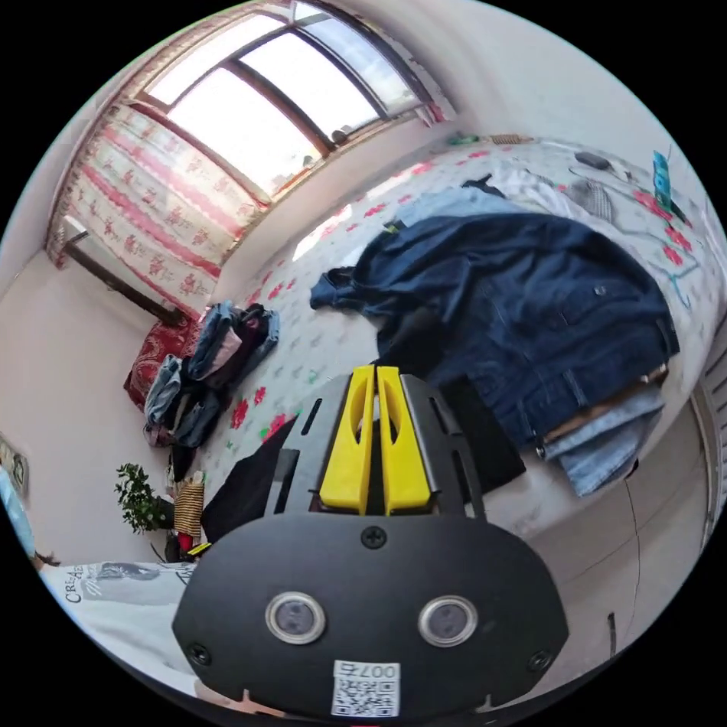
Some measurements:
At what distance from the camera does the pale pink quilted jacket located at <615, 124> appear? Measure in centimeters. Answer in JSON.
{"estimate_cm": null}
